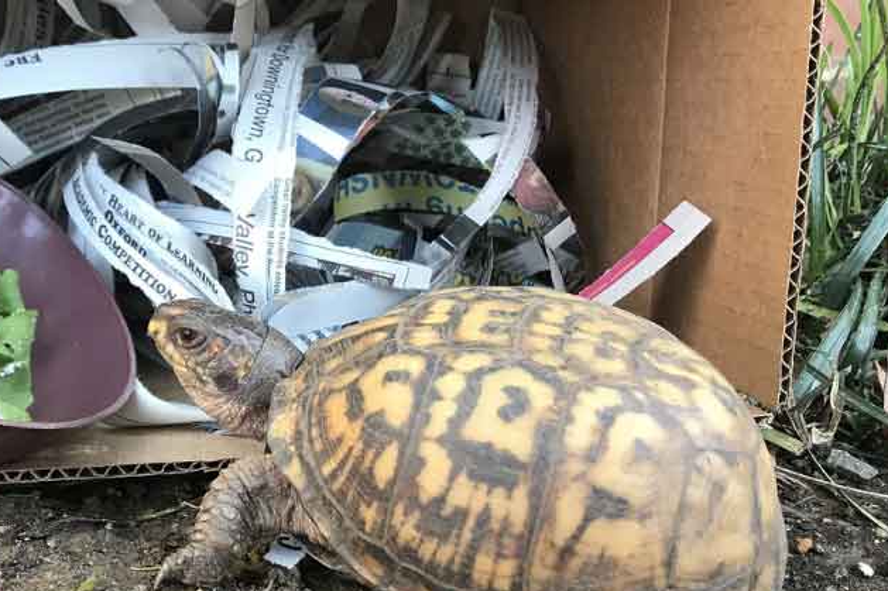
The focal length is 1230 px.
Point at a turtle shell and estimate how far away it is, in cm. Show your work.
Pixel: (535, 474)
Edge pixels: (277, 390), (781, 555)
Span in pixels = √((781 − 277)² + (555 − 390)²) = 530 px
True span ≈ 12.1 cm
Distance = focal length × true span ÷ span in pixels = 1230 × 12.1 ÷ 530 = 28.1 cm
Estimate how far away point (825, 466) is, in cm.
36.5
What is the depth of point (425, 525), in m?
0.284
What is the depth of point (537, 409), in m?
0.280
